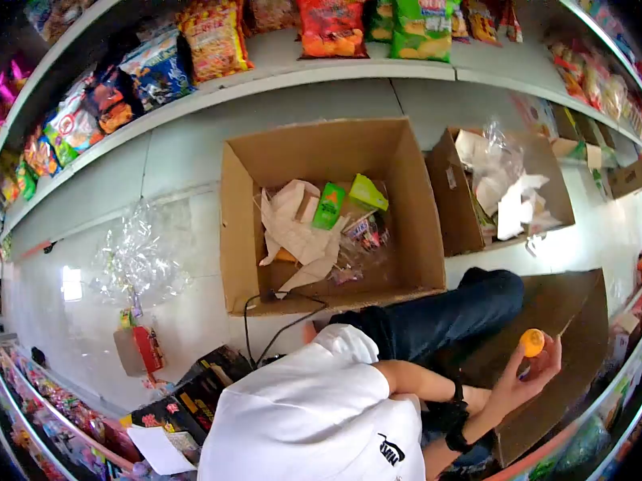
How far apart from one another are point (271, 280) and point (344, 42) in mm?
784

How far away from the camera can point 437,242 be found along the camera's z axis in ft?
1.705

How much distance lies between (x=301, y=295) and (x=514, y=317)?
699 mm

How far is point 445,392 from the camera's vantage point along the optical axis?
33.9cm

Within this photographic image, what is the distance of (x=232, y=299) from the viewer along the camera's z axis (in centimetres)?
54.2

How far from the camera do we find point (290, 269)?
2.937 ft

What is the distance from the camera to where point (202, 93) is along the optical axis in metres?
0.478

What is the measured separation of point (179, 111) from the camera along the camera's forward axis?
494 mm

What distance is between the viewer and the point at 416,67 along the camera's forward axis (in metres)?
0.450

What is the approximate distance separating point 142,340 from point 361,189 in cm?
116.9

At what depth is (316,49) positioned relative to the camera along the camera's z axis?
0.415m

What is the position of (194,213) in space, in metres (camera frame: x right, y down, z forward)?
(-0.592, -0.127, 1.045)

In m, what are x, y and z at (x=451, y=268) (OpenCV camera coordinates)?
(0.527, 0.113, 0.899)

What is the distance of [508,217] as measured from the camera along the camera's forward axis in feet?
1.844

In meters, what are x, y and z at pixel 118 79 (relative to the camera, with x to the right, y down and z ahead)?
(-0.499, -0.401, 0.349)
